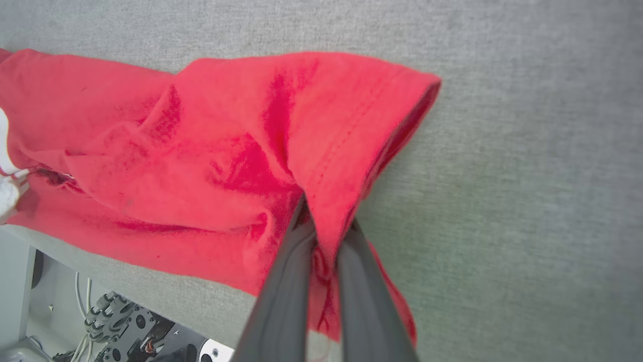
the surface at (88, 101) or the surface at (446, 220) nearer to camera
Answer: the surface at (446, 220)
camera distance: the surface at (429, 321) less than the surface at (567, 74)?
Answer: nope
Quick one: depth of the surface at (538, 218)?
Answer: 3.8 in
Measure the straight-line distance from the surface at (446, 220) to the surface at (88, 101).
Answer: 9.4 in
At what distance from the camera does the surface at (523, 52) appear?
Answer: 3.8 in
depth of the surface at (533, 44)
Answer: 3.7 in
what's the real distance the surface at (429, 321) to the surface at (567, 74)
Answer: 4.7 in
